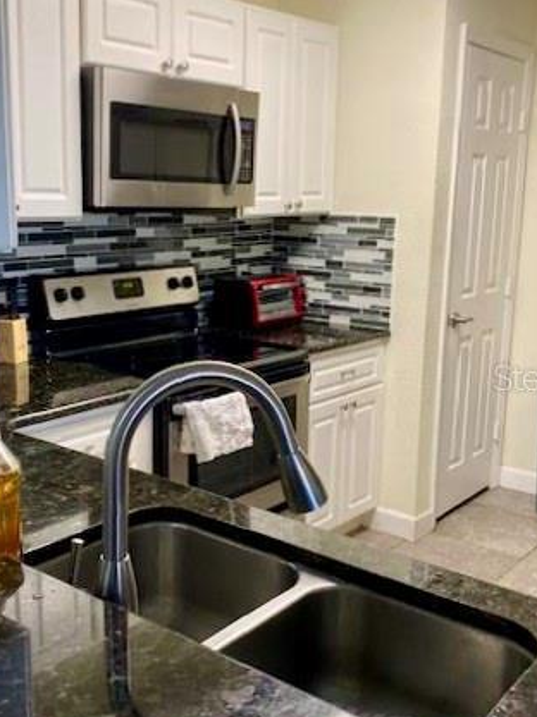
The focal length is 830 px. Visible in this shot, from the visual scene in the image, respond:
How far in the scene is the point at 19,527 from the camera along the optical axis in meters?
1.15

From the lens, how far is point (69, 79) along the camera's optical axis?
2.54 m

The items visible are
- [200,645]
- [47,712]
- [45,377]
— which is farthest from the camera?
[45,377]

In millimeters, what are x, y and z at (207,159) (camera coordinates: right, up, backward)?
(-217, 706, -2941)

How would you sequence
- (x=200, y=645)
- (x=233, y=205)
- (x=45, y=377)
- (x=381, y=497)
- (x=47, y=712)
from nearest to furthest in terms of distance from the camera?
(x=47, y=712), (x=200, y=645), (x=45, y=377), (x=233, y=205), (x=381, y=497)

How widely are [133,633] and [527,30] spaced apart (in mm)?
3723

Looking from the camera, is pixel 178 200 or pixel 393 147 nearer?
pixel 178 200

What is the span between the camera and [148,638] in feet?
3.12

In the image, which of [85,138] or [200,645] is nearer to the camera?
[200,645]

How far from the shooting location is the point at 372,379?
140 inches

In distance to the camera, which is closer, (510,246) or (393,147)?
(393,147)

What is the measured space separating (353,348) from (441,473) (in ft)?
2.76

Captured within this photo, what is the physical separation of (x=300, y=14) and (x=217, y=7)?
755 mm

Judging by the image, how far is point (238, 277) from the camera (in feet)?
12.0

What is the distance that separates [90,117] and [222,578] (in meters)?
1.70

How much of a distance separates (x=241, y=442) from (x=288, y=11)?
205cm

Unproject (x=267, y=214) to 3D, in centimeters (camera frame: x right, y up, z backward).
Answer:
(0, 58, -335)

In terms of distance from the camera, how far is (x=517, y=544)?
3.65 metres

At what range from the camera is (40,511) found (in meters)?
1.41

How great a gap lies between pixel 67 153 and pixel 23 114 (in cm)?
19

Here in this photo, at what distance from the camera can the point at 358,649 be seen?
123 cm

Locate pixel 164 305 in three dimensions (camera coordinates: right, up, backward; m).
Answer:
(-0.41, 0.21, -3.27)

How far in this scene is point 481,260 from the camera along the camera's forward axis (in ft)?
12.6
